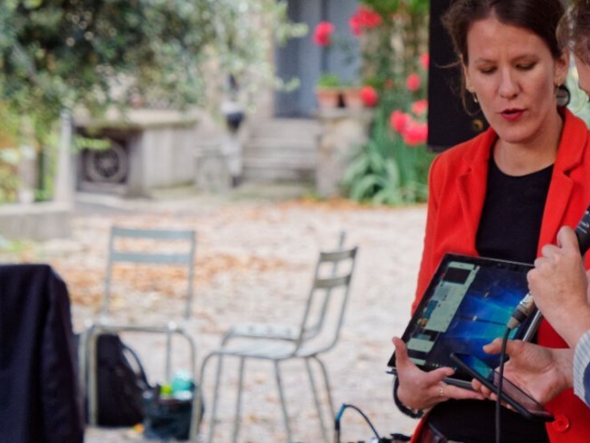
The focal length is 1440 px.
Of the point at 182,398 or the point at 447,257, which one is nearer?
the point at 447,257

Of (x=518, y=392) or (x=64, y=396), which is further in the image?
(x=64, y=396)

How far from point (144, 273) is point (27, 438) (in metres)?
6.85

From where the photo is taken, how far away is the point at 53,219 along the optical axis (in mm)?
14586

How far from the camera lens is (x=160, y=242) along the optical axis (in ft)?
49.5

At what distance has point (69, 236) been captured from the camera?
14722 millimetres

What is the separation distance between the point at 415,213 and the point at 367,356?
7523mm

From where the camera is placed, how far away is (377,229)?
51.6 feet

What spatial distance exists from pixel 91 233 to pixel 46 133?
4263mm

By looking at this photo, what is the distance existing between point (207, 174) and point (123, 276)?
6.75 meters

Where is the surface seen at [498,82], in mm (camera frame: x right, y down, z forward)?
(371, -254, 2613)

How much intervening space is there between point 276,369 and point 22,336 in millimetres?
1477

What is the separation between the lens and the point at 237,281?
1256 centimetres

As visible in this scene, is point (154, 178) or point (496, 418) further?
point (154, 178)

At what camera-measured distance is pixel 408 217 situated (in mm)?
16716

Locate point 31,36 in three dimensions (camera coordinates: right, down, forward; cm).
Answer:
(-188, -133, 1040)

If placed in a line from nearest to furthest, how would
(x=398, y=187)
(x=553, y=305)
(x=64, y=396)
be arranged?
(x=553, y=305) → (x=64, y=396) → (x=398, y=187)

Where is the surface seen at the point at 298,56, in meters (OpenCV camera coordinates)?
(0.05, -2.56, 22.48)

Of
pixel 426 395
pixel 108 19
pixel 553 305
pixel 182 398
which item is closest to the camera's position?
pixel 553 305

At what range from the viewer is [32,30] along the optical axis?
10334mm

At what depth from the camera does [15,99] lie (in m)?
10.2

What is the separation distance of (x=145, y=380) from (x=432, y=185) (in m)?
5.36

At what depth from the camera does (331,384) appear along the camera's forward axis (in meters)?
8.83
